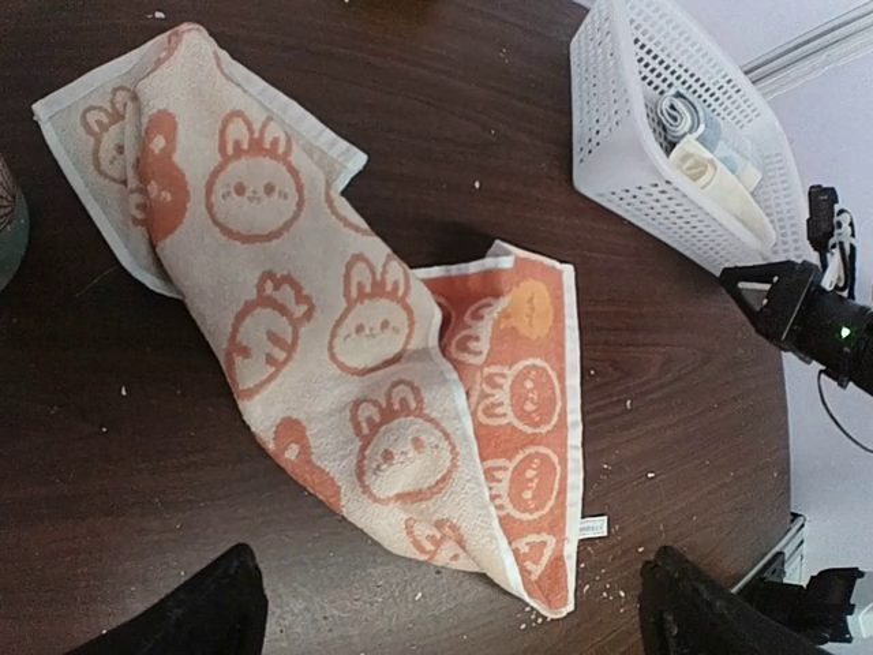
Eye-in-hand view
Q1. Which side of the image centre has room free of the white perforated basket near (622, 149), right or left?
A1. Left

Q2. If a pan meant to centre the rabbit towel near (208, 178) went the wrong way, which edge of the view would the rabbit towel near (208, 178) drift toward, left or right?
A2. Left

